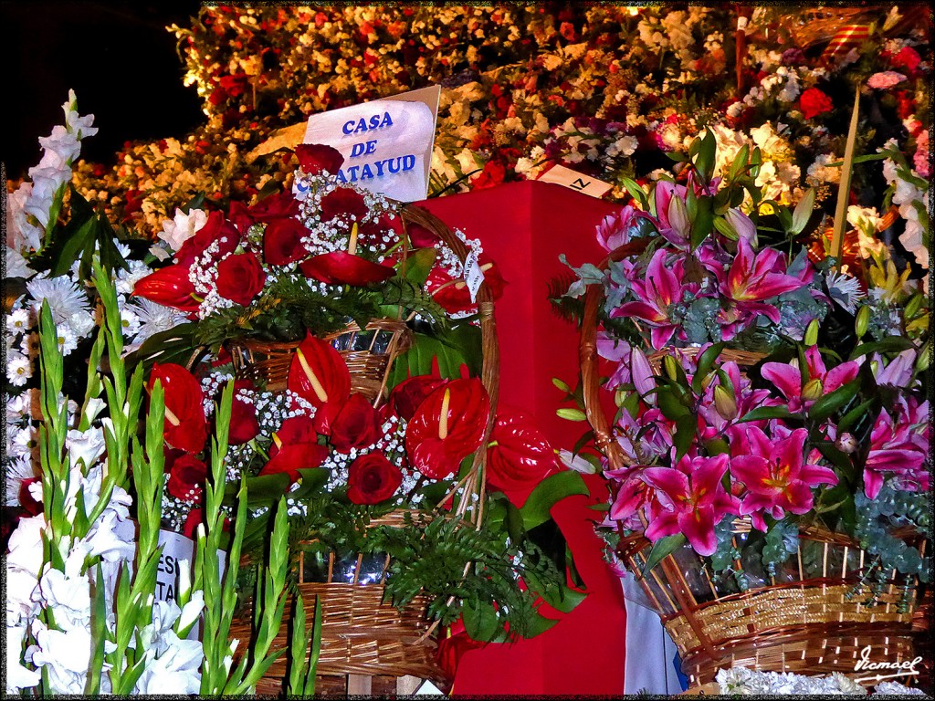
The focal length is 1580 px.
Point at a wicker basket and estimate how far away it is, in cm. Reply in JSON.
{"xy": [351, 597], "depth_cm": 203.9}
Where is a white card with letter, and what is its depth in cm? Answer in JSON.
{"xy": [383, 142], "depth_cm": 248.4}
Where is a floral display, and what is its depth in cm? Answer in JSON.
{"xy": [755, 382], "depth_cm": 214.1}
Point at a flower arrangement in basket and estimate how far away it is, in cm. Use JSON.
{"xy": [362, 423], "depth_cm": 203.5}
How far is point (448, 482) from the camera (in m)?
2.114
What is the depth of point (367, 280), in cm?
208.1
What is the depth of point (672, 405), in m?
2.081
